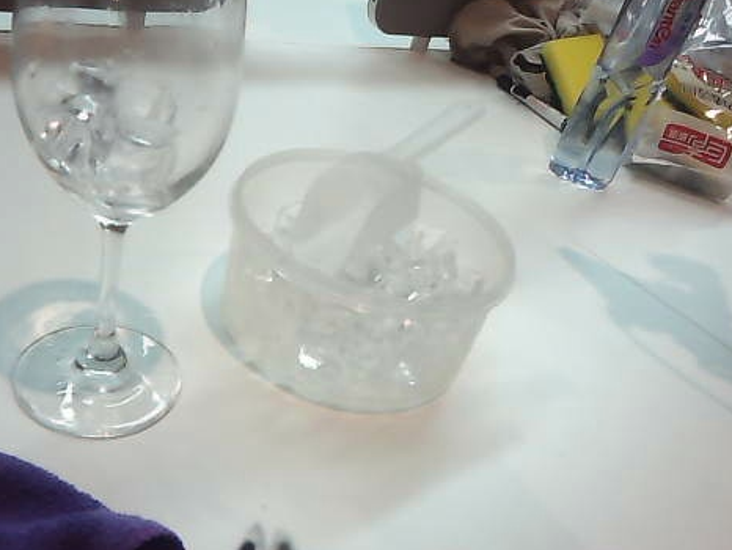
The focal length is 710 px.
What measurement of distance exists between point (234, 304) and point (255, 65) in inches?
17.24

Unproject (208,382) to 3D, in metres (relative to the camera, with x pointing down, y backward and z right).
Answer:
(0.052, -0.339, -0.076)

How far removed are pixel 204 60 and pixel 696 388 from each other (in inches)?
14.61

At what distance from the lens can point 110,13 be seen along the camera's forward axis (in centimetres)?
20.9

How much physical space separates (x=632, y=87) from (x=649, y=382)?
31.6 cm

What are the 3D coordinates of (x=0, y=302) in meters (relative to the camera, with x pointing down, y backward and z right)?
(0.013, -0.344, -0.179)

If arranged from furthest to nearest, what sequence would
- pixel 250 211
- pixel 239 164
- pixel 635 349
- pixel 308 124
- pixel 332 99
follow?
pixel 332 99, pixel 308 124, pixel 239 164, pixel 635 349, pixel 250 211

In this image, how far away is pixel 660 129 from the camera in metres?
0.744

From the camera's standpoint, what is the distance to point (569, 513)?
0.338 m

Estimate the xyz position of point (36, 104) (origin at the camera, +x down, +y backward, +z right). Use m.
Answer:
(-0.054, -0.223, -0.104)

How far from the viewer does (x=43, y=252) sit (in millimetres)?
385

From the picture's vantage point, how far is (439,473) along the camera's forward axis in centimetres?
33.4

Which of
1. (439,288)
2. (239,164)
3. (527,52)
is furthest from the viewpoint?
(527,52)

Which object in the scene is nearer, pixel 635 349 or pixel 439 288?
pixel 439 288

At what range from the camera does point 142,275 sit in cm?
39.4

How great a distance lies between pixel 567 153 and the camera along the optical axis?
69.8cm

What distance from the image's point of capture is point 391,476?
1.063ft

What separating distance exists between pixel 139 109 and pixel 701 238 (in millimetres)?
580

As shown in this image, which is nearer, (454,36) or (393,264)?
(393,264)

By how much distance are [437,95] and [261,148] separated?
307mm

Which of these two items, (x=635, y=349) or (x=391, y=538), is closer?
(x=391, y=538)

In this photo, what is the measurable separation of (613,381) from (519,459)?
111 mm

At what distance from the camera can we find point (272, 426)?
1.076 ft
